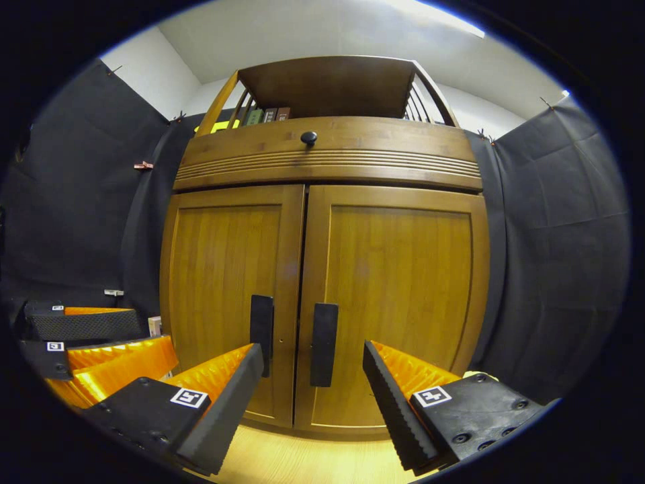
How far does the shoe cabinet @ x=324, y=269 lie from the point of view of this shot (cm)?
around 29.1 centimeters
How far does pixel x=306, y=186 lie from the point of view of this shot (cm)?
around 32.2 centimeters
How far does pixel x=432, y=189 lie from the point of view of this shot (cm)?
around 29.2 centimeters
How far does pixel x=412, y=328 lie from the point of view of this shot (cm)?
around 26.2 centimeters
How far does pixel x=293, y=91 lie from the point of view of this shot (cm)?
around 60.2 centimeters
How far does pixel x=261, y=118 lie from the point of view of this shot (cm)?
around 61.3 centimeters
